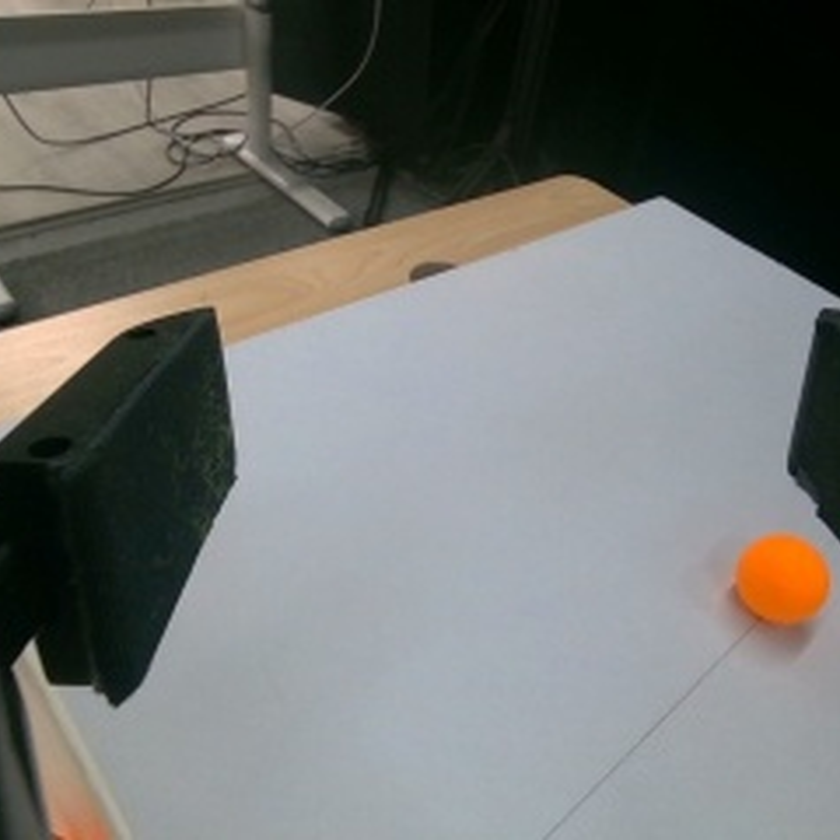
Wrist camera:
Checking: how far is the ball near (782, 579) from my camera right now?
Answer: About 333 mm.
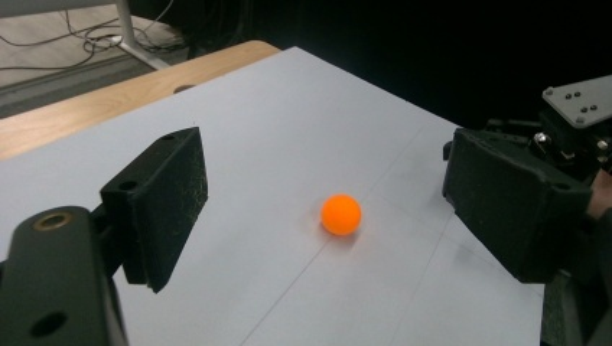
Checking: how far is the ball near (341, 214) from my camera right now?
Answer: About 296 mm.
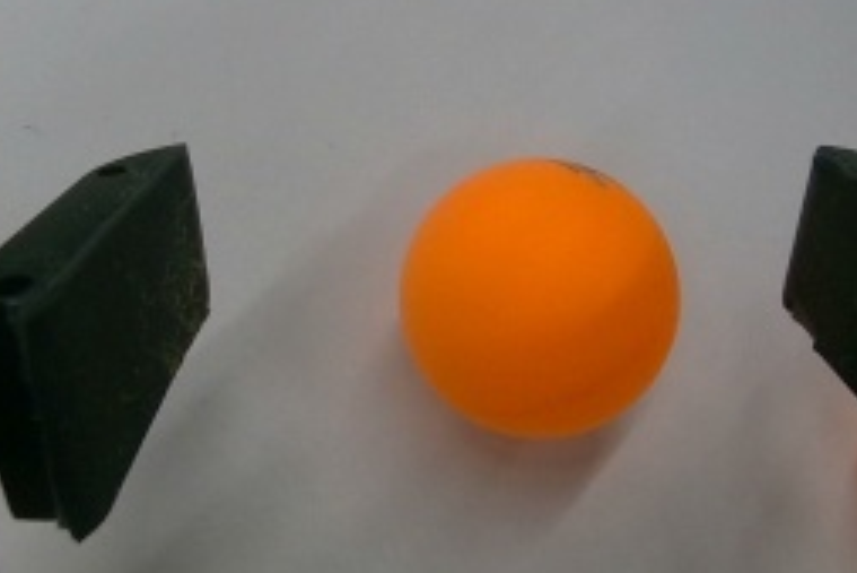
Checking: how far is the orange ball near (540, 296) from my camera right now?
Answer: About 89 mm.
